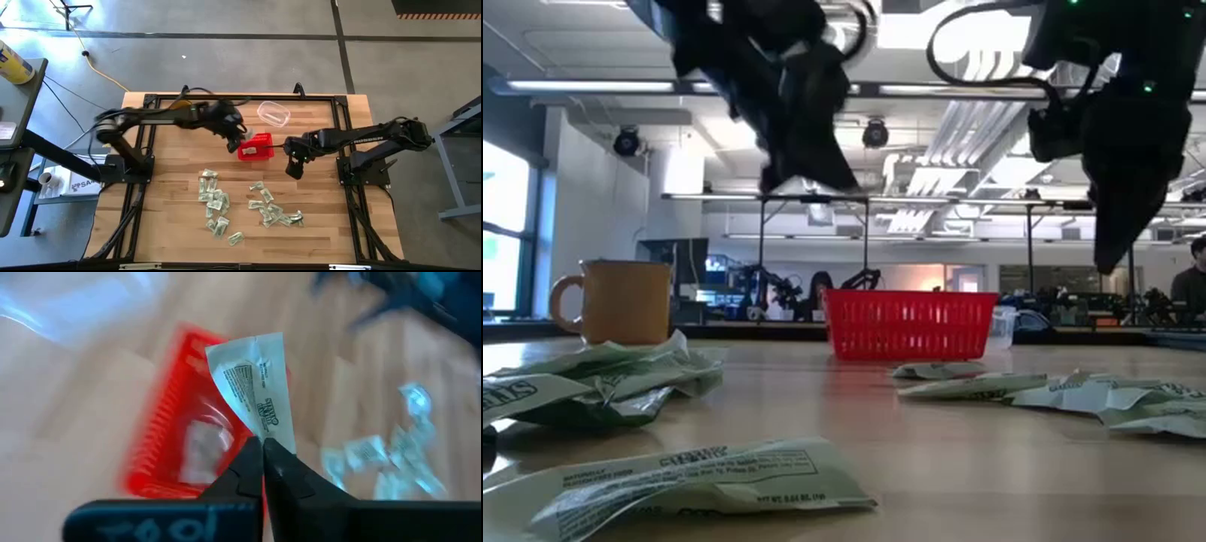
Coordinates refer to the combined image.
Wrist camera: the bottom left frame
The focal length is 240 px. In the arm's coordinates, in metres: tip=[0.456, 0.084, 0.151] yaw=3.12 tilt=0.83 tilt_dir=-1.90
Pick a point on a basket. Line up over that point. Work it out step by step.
Basket: pixel (169, 422)
Where the gripper would land: (207, 488)
Gap right in the image ≈ -0.041 m
Gap up in the image ≈ 0.057 m
Image right, in the arm's axes = (cos(yaw), sin(yaw)) = (cos(3.12), sin(3.12)) = (-1.000, 0.022)
Image up, in the arm's axes = (-sin(yaw), cos(yaw)) = (-0.022, -1.000)
Move = gap right × image right + gap up × image up = -0.041 × (-1.000, 0.022) + 0.057 × (-0.022, -1.000) = (0.040, -0.058) m
Target = tip + move = (0.456, 0.084) + (0.040, -0.058) = (0.496, 0.026) m
Length of the move = √(0.040² + (-0.058)²) = 0.070 m
Already lined up (within 0.02 m)? 0.070 ≥ 0.02, so no
